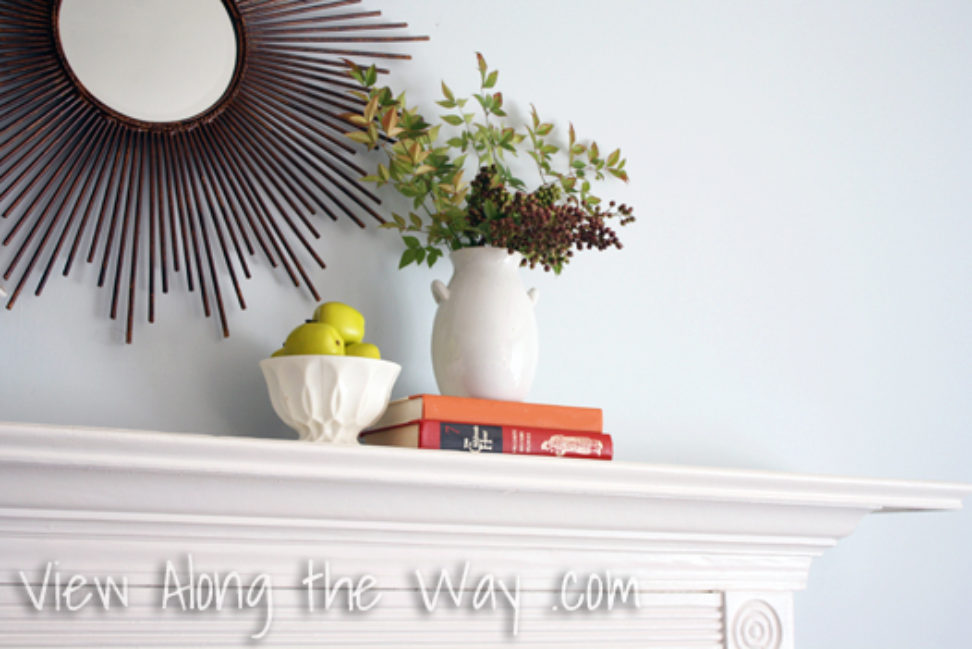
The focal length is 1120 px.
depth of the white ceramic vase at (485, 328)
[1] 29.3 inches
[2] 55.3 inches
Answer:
2
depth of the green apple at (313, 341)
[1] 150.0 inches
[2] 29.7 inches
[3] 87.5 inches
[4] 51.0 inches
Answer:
4
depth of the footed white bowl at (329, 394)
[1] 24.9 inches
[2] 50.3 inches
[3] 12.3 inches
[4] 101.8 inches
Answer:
2
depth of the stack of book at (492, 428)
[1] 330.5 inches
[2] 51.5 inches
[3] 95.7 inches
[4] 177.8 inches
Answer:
2
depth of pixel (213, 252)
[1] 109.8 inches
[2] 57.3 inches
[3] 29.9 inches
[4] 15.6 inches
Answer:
2
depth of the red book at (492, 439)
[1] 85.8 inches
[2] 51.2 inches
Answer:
2
